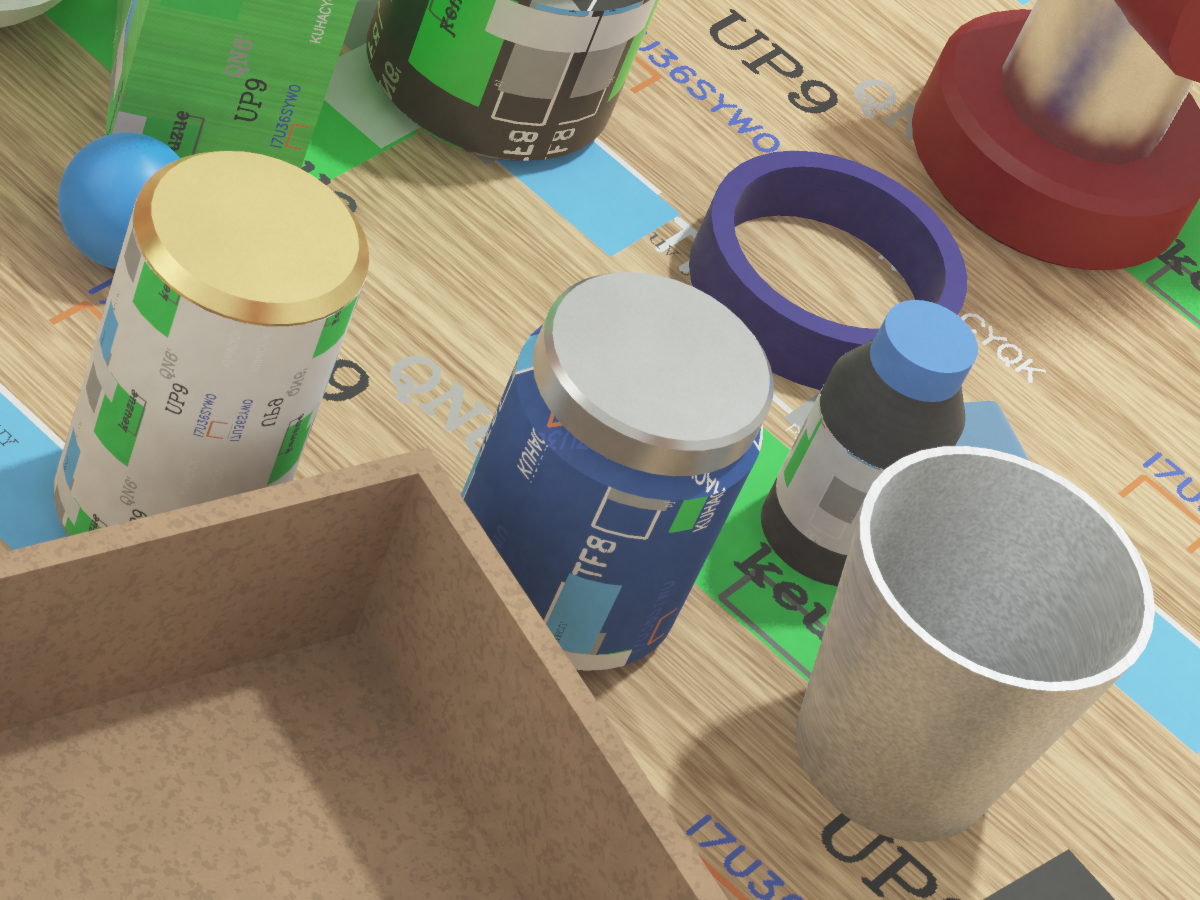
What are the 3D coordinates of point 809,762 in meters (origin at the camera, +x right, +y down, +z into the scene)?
(0.063, 0.093, 1.044)

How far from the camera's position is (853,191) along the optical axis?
1.209 meters

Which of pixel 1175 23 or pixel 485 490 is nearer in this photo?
pixel 485 490

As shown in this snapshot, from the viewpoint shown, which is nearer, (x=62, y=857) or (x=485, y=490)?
(x=62, y=857)

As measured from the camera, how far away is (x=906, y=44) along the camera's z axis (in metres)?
1.305

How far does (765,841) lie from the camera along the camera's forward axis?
1024mm

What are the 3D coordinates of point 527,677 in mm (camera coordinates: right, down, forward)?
(-20, 62, 951)

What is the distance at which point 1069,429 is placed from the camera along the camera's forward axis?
1.188 metres

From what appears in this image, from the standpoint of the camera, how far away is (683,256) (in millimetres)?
1187

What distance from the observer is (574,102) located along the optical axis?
1173 millimetres

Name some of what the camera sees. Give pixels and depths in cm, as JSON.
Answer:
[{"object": "jar", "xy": [620, 458], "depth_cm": 97.8}, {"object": "cup", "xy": [992, 603], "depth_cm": 105.7}]

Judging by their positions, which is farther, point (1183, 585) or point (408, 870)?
point (1183, 585)

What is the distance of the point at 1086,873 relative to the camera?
98.6 centimetres

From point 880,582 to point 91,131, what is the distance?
0.325 meters

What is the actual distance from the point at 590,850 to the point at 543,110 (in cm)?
31.7

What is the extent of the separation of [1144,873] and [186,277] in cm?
35.1

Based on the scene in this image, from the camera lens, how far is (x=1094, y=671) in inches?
40.09

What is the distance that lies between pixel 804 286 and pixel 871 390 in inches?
5.69
